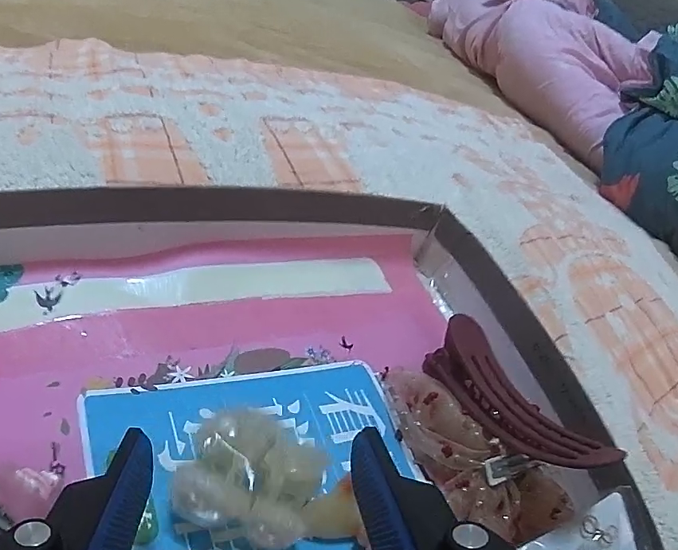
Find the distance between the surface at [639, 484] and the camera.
About 22.6 centimeters from the camera.

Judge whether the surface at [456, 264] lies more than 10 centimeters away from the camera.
Yep

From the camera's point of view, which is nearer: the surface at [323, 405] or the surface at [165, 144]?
Pretty sure it's the surface at [323, 405].

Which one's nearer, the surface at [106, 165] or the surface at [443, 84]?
That's the surface at [106, 165].

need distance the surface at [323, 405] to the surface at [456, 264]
About 12.7 centimeters apart.

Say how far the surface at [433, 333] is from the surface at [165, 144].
Straight line: 19.9 centimeters.

